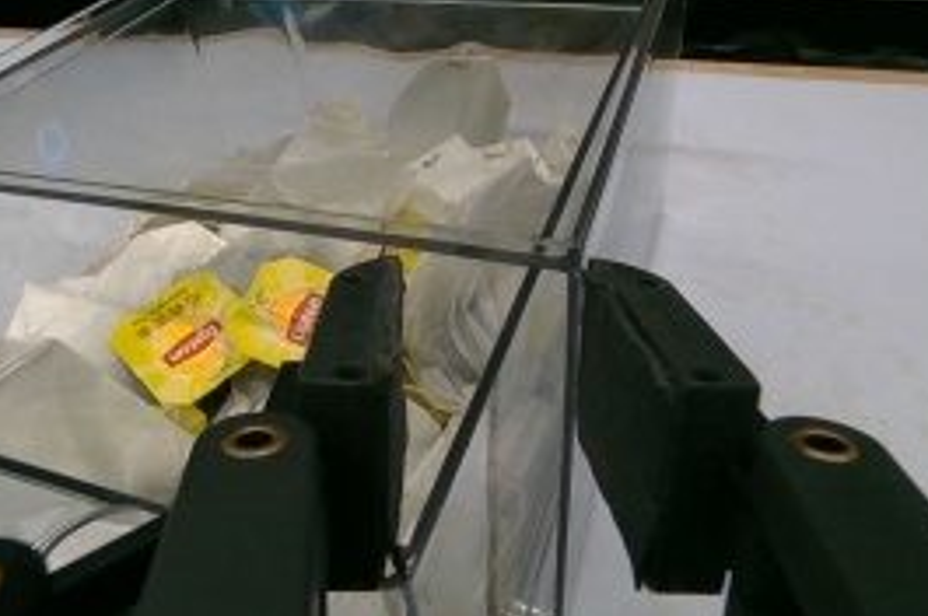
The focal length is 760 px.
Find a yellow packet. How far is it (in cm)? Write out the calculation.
Pixel: (285, 292)
Edge pixels: (260, 357), (299, 259)
Size in pixels = √((299 - 260)² + (357 - 259)²) = 105 px
True size ≈ 2.3 cm
Depth = focal length × true size / size in pixels = 760 × 2.3 / 105 = 16.6 cm
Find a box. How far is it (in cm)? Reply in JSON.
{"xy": [274, 47], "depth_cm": 28.8}
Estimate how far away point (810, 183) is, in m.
0.31
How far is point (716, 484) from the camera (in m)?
0.07
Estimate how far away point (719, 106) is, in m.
0.37
